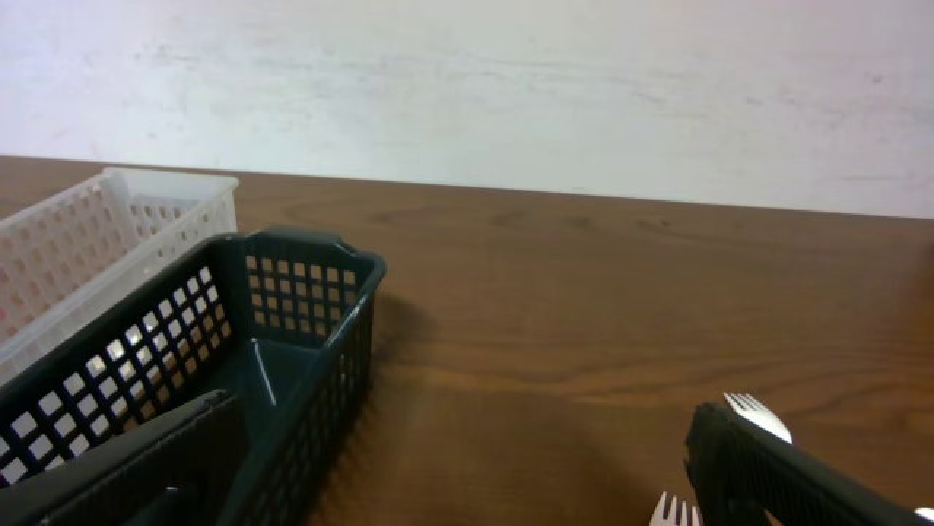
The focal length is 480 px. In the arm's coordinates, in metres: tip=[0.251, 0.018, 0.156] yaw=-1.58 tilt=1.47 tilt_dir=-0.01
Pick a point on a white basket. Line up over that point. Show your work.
White basket: pixel (92, 240)
Where the gripper would land: below the picture
Error right in the picture ≈ -0.307 m
Error up in the picture ≈ 0.276 m
Picture right, in the arm's axes = (cos(yaw), sin(yaw)) = (cos(-1.58), sin(-1.58)) = (-0.009, -1.000)
Picture up, in the arm's axes = (-sin(yaw), cos(yaw)) = (1.000, -0.009)
Move = error right × picture right + error up × picture up = -0.307 × (-0.009, -1.000) + 0.276 × (1.000, -0.009) = (0.279, 0.305) m
New position = tip + move = (0.251, 0.018) + (0.279, 0.305) = (0.530, 0.323) m
Length of the move = √(0.279² + 0.305²) = 0.413 m
Lined up before the move (within 0.02 m)? 0.413 ≥ 0.02, so no
